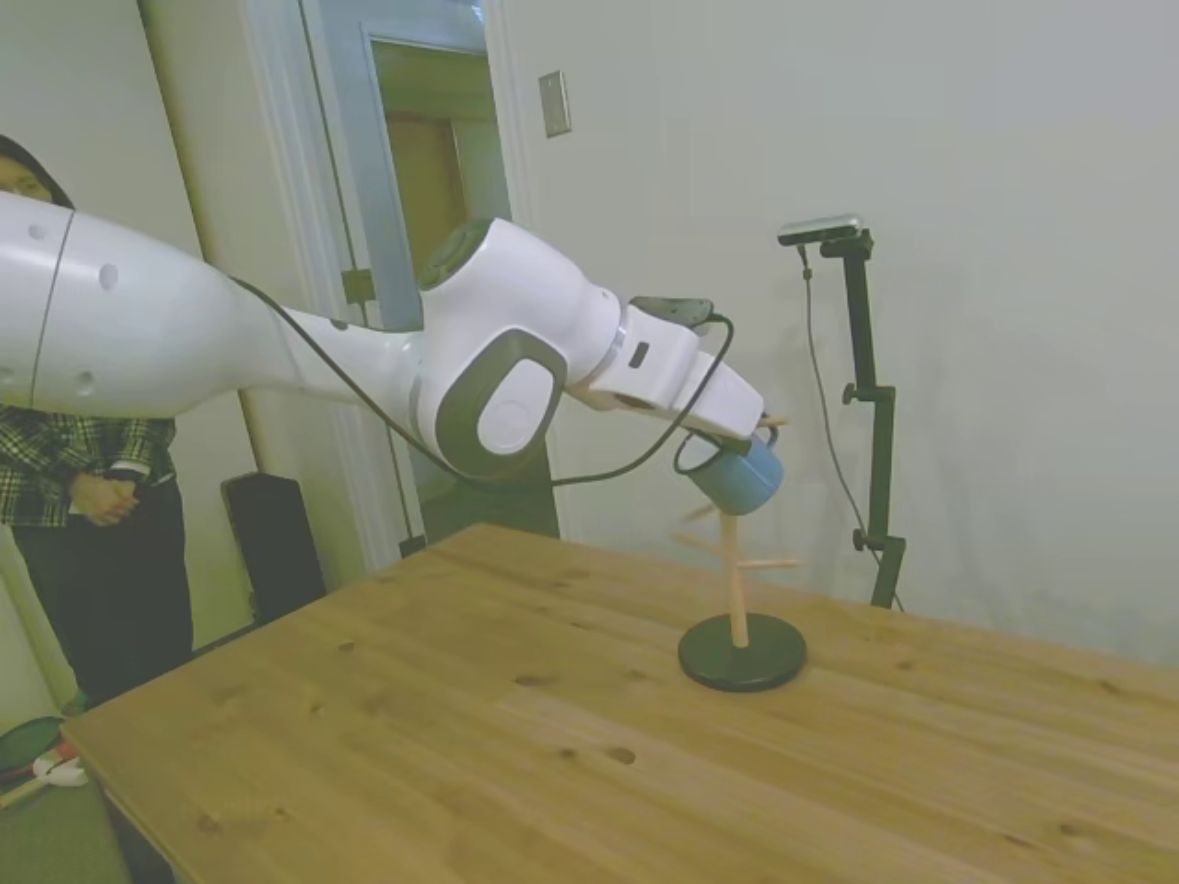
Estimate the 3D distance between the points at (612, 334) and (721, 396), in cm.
9.3
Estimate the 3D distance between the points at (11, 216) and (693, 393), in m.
0.408
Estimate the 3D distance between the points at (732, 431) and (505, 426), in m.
0.174
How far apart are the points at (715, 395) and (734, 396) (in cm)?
1.7
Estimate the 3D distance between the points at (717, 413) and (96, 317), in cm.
38.6
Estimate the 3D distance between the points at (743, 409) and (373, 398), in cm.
29.1
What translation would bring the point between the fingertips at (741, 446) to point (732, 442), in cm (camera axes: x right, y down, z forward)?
-1.4, -0.4, -2.7
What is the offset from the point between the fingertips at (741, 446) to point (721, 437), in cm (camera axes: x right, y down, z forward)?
-2.7, -0.9, -4.1
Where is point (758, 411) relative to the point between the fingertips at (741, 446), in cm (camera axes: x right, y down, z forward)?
-1.7, -2.8, -14.2
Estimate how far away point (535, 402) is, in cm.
50.2
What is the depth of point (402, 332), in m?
0.594
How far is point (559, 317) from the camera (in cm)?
50.8
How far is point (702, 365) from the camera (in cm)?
53.4
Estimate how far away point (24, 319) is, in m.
0.346
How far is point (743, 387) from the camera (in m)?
0.544
